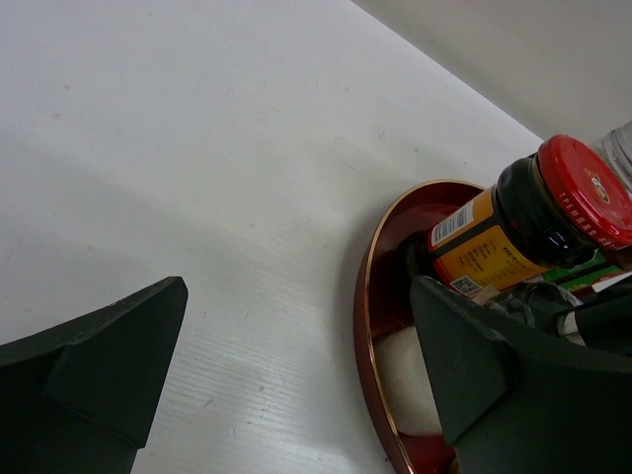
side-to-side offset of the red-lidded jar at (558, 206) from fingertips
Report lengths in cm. right by 12.3 centimeters
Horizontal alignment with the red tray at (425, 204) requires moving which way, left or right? right
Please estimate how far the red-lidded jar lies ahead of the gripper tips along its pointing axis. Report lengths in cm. 4.6 centimeters
